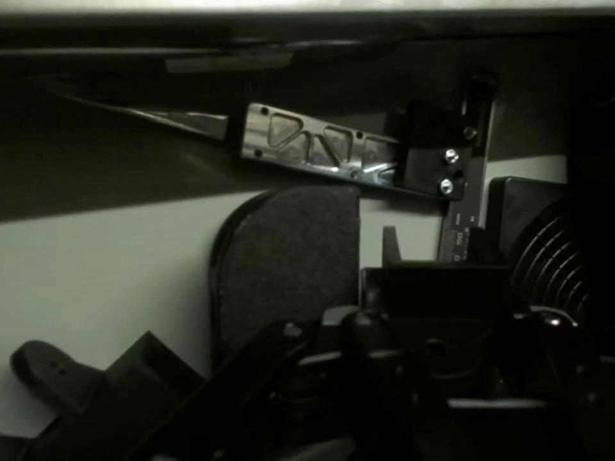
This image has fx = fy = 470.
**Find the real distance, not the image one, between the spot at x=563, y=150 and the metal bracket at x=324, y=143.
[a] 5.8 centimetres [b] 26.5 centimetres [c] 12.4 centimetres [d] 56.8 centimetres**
[c] 12.4 centimetres

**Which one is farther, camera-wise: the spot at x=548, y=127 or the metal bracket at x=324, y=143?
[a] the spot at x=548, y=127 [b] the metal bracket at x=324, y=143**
[a] the spot at x=548, y=127

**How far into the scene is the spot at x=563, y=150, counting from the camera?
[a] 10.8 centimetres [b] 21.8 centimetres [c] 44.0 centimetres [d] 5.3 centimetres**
[b] 21.8 centimetres

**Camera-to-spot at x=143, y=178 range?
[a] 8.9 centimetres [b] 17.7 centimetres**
[b] 17.7 centimetres

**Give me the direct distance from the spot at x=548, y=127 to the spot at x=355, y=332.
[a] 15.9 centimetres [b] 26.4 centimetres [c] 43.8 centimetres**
[a] 15.9 centimetres

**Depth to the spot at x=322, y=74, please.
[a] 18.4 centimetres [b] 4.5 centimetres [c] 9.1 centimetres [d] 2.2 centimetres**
[a] 18.4 centimetres

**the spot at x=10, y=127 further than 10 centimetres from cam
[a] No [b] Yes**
[b] Yes

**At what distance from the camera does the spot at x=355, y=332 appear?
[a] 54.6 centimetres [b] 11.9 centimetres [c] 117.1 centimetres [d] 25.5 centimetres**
[b] 11.9 centimetres

